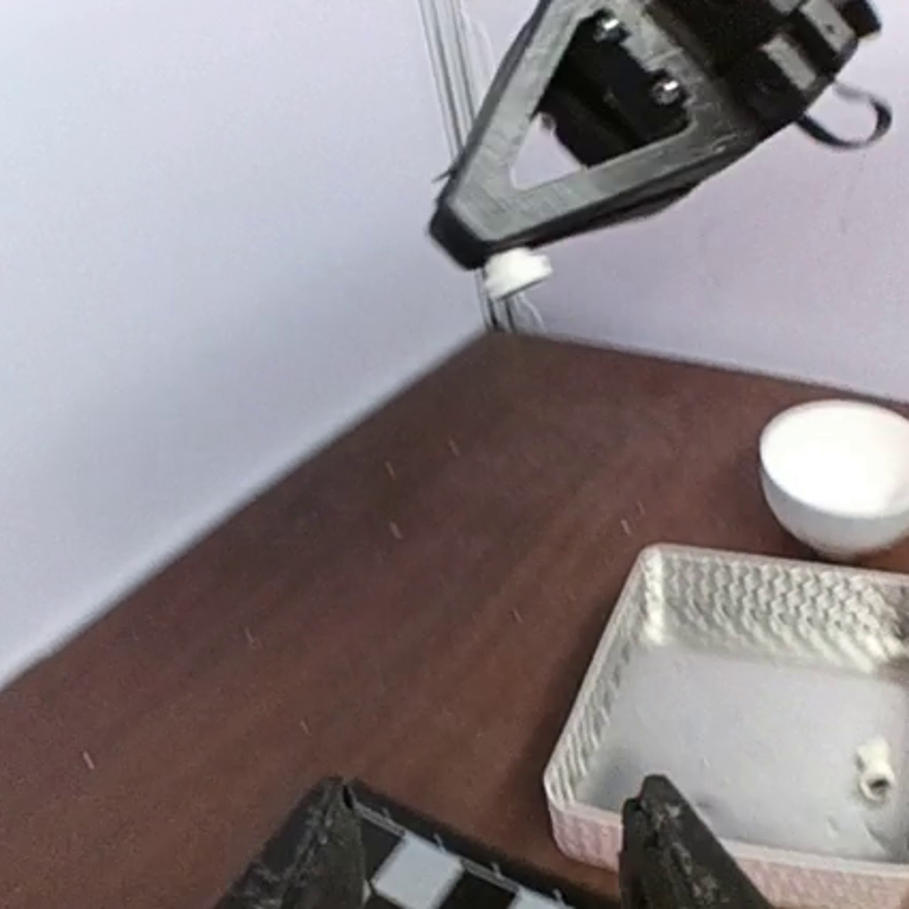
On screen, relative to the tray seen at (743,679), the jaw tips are lower.
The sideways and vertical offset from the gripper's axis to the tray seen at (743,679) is 13.9 cm right and 18.4 cm down.
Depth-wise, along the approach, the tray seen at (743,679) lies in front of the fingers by 21.6 cm.
